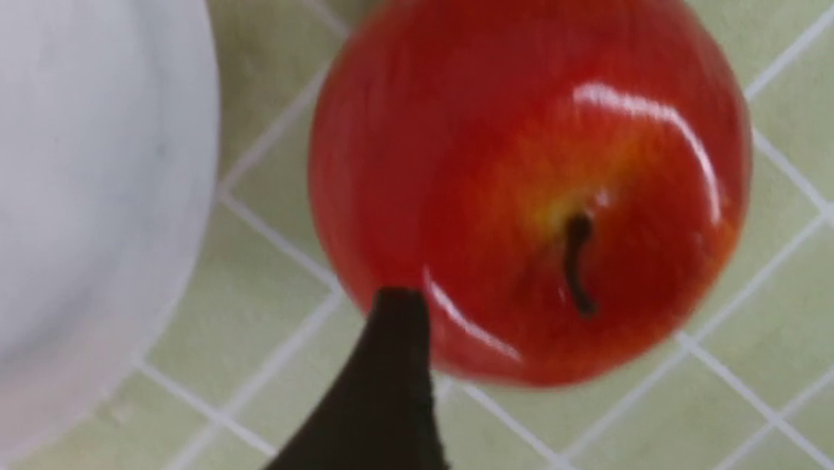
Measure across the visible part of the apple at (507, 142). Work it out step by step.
True size ≈ 7.3 cm
Edge pixels: (358, 29), (705, 292)
Size in pixels = √((705 - 358)² + (292 - 29)²) = 435 px
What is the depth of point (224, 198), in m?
0.206
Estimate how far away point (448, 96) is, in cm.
13.4
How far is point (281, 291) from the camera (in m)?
0.215
